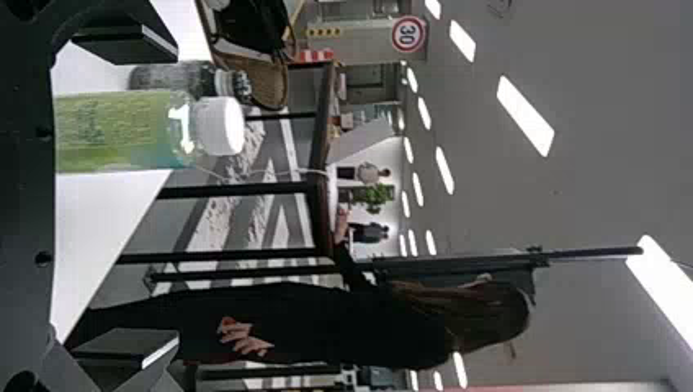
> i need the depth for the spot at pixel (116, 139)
That's 0.7ft.
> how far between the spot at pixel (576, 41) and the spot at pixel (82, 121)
It comes to 10.4ft.
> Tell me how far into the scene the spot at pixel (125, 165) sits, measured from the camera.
Roughly 0.8ft from the viewpoint.
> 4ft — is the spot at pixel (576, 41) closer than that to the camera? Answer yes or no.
No
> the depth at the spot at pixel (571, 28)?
It's 8.7ft away.
